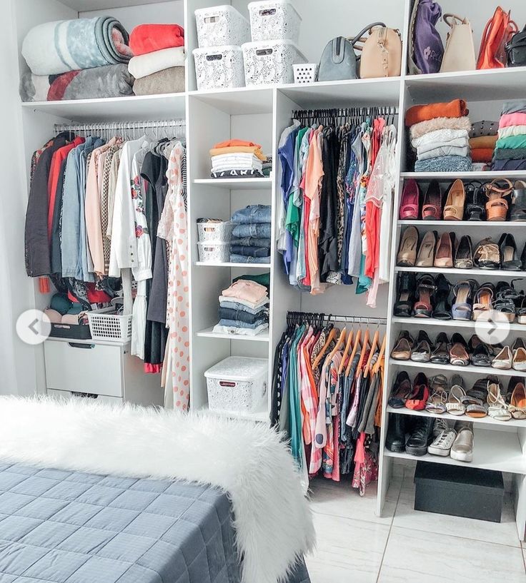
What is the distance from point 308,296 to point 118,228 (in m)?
1.13

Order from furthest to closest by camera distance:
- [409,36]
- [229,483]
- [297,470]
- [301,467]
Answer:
[301,467]
[409,36]
[297,470]
[229,483]

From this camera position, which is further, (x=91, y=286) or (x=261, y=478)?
(x=91, y=286)

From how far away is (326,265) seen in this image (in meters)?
2.54

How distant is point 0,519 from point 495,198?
221cm

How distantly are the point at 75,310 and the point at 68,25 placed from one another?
1565 mm

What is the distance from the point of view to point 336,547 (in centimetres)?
230

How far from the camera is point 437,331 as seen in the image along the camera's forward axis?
2.87 meters

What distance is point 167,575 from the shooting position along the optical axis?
110cm

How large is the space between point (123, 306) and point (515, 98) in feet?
7.79

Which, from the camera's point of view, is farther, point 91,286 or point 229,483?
point 91,286

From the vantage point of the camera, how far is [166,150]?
9.30ft

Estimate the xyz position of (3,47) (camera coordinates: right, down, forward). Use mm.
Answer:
(-1385, -1306, 2801)

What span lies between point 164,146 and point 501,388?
7.11 feet

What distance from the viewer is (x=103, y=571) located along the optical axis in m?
1.08

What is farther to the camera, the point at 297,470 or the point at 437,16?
the point at 437,16

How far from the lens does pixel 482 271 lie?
2.32 m

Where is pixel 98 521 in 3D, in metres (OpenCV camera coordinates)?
(-0.40, 0.55, 1.26)

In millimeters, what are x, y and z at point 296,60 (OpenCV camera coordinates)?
(162, -1126, 2549)

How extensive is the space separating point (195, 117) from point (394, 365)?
5.46 ft

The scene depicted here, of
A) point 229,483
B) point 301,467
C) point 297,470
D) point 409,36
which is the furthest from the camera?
point 301,467

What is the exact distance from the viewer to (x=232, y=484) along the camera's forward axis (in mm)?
1434

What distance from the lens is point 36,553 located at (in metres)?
1.14
